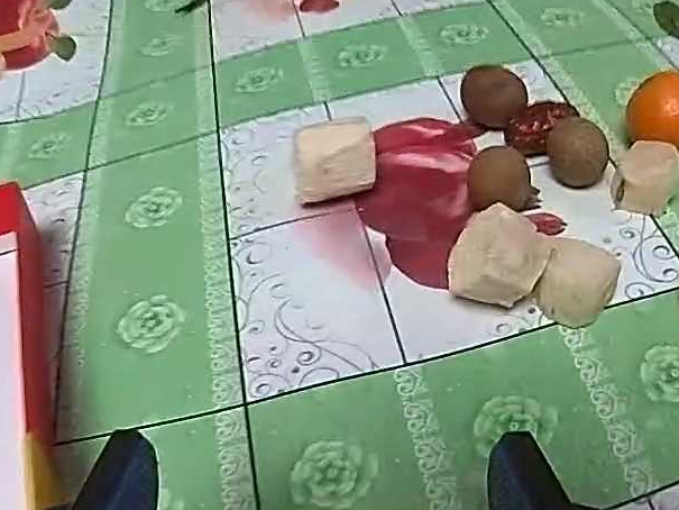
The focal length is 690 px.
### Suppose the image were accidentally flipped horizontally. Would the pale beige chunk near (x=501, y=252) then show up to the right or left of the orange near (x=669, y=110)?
right

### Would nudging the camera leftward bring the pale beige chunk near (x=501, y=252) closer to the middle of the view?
no

